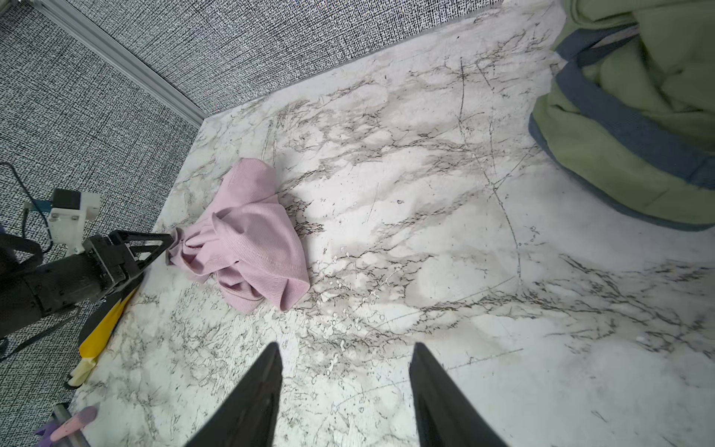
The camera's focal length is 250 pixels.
depth of the surface at (560,212)

about 22.0 cm

Please report the distance between the lens and the surface at (186,247).

about 39.3 cm

Estimate how far from the lens the cloth at (251,239) is.

about 31.1 cm

